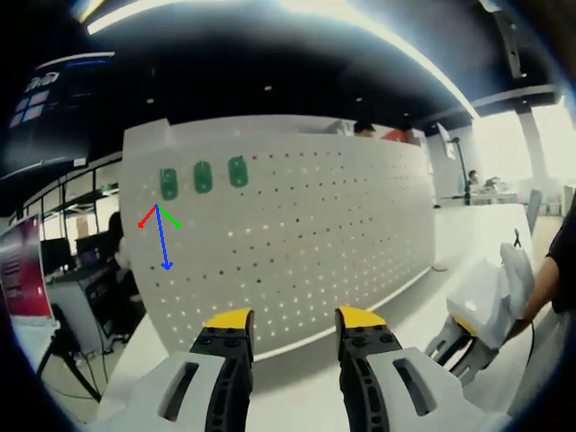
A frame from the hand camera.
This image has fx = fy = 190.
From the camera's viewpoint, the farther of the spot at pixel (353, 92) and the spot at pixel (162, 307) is the spot at pixel (353, 92).
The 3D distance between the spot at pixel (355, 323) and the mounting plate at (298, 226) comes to 217mm.
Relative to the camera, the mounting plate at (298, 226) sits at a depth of 296mm.
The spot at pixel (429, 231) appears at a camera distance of 452mm.
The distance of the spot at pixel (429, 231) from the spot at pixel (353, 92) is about 2892mm.
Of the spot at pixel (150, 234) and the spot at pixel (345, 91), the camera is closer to the spot at pixel (150, 234).
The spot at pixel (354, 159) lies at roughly 337mm from the camera.
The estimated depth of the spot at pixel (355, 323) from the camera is 84mm.
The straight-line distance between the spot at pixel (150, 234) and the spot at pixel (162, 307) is 111mm.
